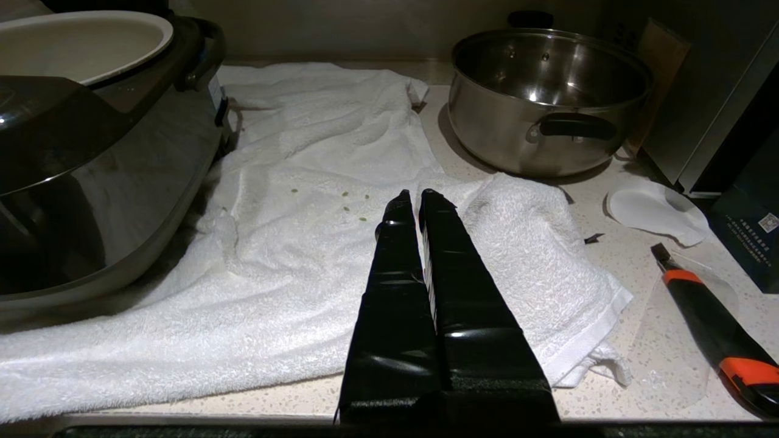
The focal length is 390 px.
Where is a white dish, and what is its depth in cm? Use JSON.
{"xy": [80, 46], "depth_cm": 46.2}
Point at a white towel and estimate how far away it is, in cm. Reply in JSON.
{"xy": [239, 324], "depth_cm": 33.0}
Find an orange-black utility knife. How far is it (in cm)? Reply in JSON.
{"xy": [734, 353], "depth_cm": 32.5}
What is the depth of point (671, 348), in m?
0.349
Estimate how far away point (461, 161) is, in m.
0.527
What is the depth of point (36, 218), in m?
0.256
